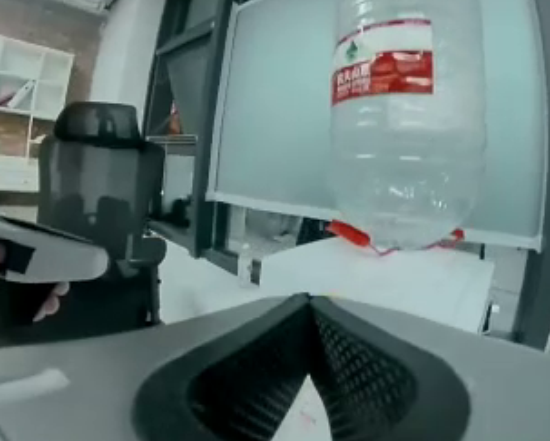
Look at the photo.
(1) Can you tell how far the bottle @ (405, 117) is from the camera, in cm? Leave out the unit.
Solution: 27.8
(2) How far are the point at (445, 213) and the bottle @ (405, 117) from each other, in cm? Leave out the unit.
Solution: 13.2
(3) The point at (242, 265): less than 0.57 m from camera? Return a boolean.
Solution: false
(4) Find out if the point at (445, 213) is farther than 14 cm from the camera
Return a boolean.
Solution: true
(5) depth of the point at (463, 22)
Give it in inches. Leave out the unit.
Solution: 9.4
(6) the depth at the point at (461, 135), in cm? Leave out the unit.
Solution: 26.5
